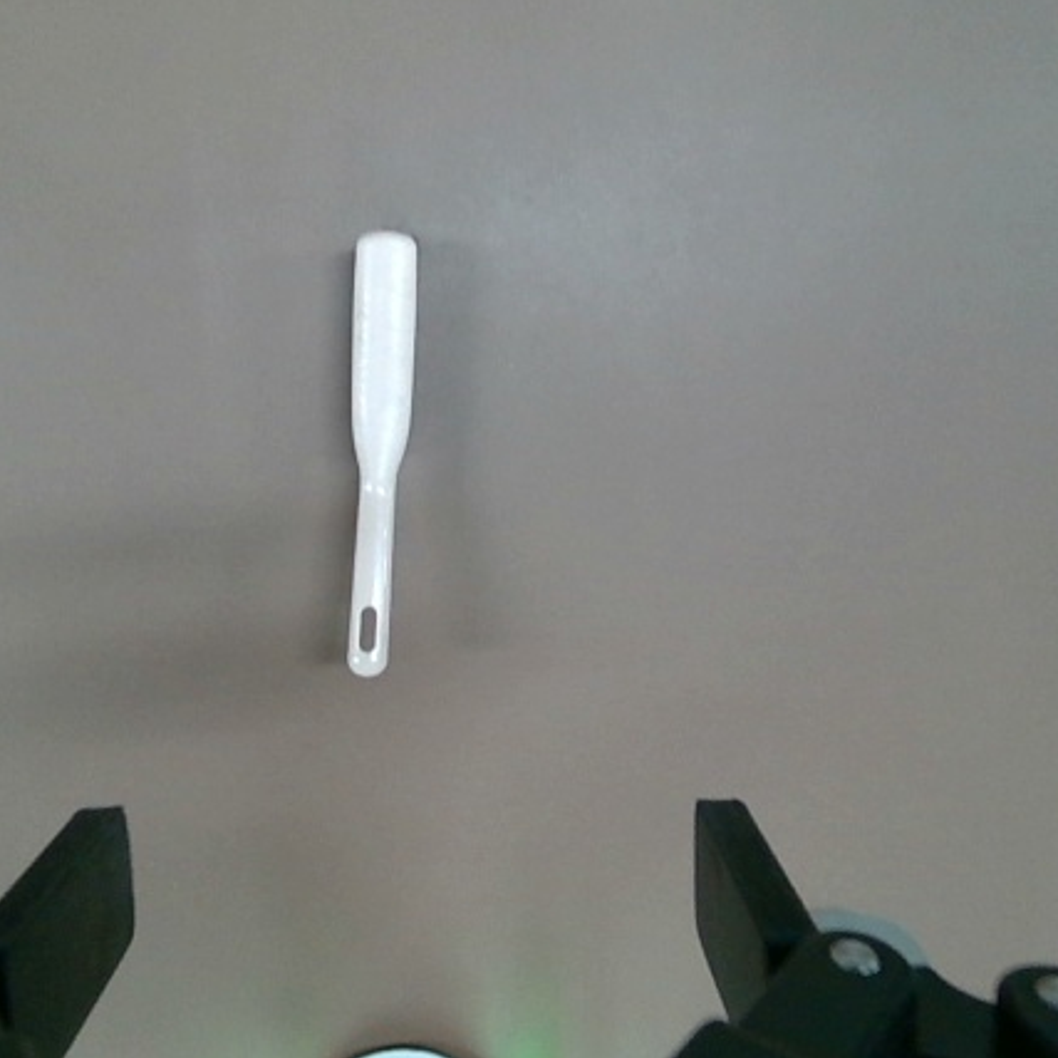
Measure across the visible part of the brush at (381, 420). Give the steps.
True size: about 27.3 cm
Edge pixels: (375, 675), (386, 232)
Apparent size = sqrt((386 - 375)^2 + (675 - 232)^2) = 443 px
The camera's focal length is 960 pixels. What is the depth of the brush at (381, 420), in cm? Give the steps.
Distance = focal length * true size / apparent size = 960 * 27.3 / 443 = 59.2 cm
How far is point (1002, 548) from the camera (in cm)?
68.6
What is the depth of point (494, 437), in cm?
65.9
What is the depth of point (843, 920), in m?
0.721
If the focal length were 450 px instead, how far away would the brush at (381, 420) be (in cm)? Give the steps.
Distance = focal length * true size / apparent size = 450 * 27.3 / 443 = 27.7 cm
